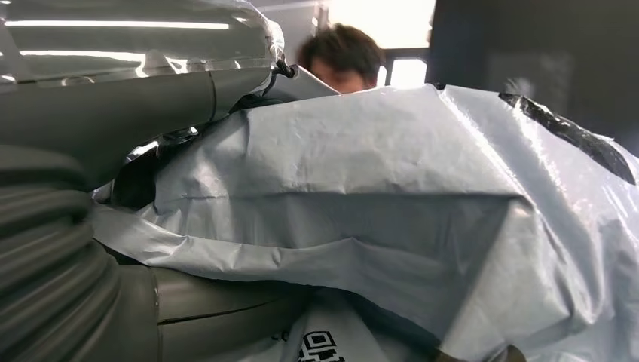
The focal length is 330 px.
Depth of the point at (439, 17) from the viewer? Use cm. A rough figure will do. 26 cm
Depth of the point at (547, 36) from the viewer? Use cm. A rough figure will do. 22 cm
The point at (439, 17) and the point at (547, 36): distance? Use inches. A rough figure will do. 3 in
